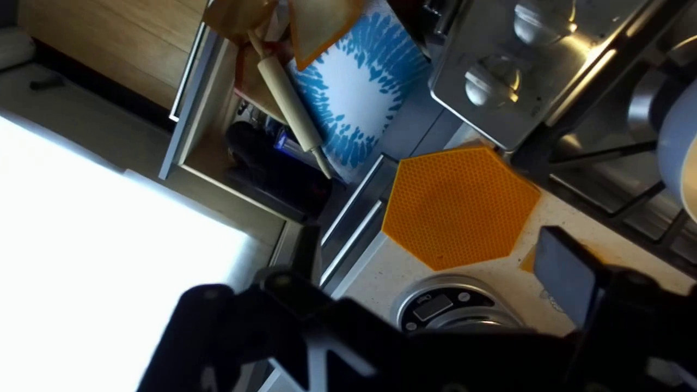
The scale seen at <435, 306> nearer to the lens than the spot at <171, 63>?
Yes
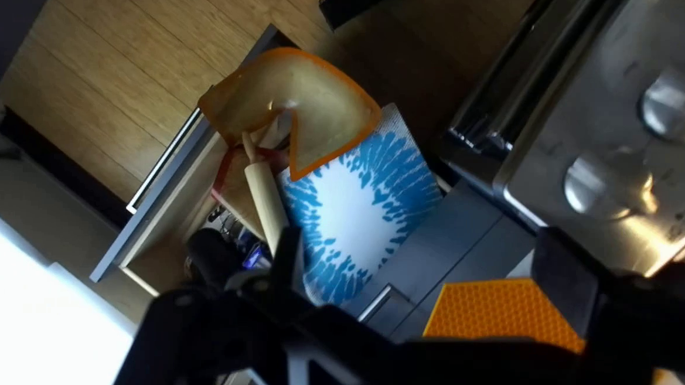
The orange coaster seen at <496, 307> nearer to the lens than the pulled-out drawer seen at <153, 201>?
Yes
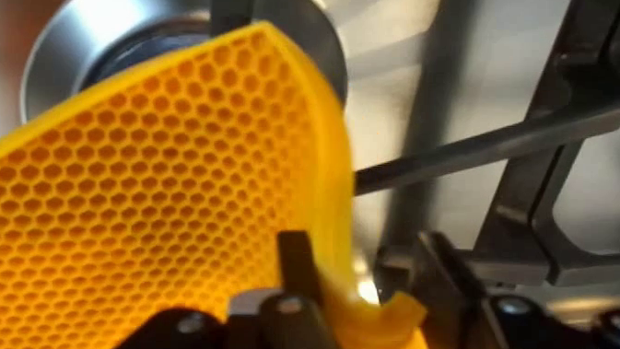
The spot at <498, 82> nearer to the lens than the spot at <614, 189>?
Yes
